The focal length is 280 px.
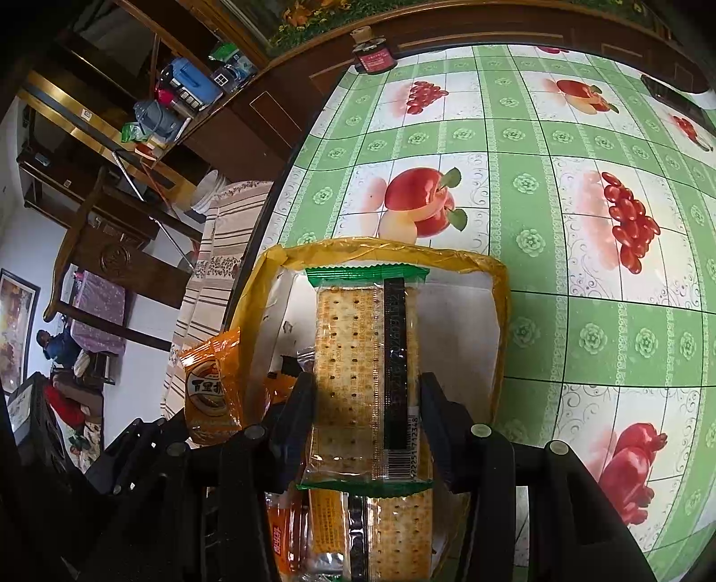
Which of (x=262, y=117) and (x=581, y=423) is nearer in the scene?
(x=581, y=423)

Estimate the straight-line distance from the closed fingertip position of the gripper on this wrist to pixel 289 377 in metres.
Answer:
0.084

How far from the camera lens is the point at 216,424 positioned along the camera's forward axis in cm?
14.1

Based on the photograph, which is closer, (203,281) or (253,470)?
(253,470)

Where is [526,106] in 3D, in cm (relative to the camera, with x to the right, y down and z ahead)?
(17.5, -21.7, 19.8)

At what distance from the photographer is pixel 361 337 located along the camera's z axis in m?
0.117

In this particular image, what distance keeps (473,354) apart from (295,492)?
0.484ft

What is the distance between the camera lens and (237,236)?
629mm

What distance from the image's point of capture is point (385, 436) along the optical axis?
0.102 m

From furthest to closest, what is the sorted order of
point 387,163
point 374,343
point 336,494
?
1. point 387,163
2. point 336,494
3. point 374,343

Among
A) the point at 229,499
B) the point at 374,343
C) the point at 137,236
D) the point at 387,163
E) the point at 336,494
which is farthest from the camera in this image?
the point at 137,236

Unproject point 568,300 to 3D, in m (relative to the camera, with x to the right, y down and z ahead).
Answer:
(0.134, -0.005, 0.145)

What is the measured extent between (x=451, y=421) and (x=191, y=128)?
1.522 m

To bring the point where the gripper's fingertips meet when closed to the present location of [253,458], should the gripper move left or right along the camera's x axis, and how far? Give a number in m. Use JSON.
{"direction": "left", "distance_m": 0.034}

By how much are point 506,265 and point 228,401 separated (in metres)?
0.202

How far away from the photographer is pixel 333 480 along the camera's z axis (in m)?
0.098

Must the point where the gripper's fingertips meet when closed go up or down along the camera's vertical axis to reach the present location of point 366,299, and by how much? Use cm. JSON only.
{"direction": "up", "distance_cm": 4.0}

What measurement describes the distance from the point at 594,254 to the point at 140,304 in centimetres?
336.8

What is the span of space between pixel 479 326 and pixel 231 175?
5.349ft

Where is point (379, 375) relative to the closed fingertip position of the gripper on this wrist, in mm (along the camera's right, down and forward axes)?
(5, -8, -18)

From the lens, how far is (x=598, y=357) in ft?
0.413

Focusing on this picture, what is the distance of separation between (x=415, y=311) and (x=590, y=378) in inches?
4.98

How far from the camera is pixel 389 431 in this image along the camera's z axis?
10.3 cm

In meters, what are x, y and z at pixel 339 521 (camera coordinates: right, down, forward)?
(-0.015, 0.127, 0.127)

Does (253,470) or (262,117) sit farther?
(262,117)

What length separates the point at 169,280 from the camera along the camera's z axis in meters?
0.665

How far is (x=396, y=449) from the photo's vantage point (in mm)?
100
